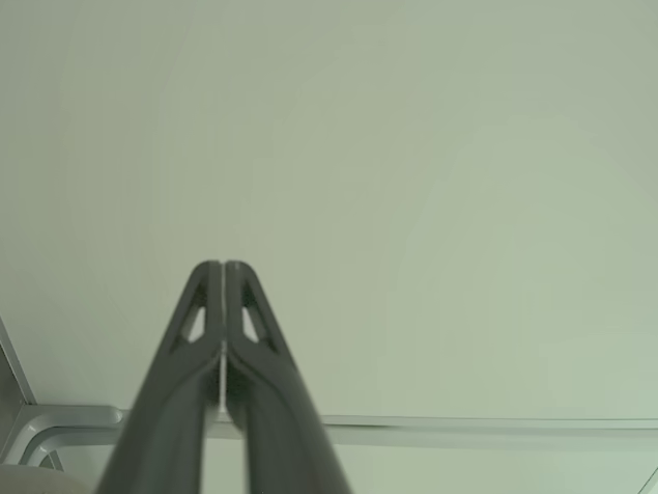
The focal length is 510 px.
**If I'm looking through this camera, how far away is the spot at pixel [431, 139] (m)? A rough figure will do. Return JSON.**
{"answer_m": 0.61}

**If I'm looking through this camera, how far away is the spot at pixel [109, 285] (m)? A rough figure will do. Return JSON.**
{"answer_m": 0.68}

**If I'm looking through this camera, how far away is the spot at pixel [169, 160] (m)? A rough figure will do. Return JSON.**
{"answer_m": 0.59}

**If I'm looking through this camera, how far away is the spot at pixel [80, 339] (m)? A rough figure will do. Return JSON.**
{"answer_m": 0.73}

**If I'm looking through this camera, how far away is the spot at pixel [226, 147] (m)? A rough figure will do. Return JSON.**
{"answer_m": 0.59}

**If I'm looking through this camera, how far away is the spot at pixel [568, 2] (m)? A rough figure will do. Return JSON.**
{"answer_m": 0.54}

